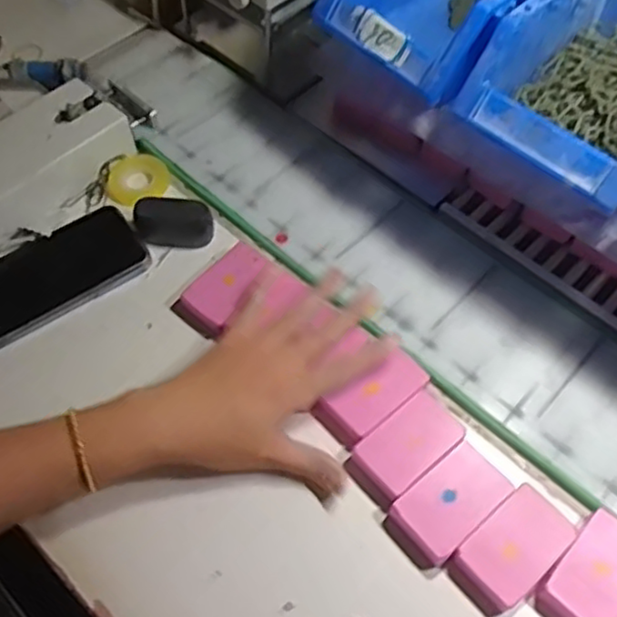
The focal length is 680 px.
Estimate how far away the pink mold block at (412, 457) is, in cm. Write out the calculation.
Edges: (360, 486), (446, 407)
True span ≈ 7.8 cm
Span in the image = √((446 − 360)² + (486 − 407)²) = 117 px
Distance = focal length × true span / span in the image = 680 × 7.8 / 117 = 45.3 cm
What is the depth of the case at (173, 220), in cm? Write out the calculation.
Edges: (132, 221), (214, 226)
True span ≈ 6.6 cm
Span in the image = √((214 − 132)² + (226 − 221)²) = 82 px
Distance = focal length × true span / span in the image = 680 × 6.6 / 82 = 54.7 cm
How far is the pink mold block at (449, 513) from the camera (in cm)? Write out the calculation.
Edges: (487, 460), (402, 550)
True span ≈ 7.9 cm
Span in the image = √((487 − 402)² + (550 − 460)²) = 124 px
Distance = focal length × true span / span in the image = 680 × 7.9 / 124 = 43.3 cm
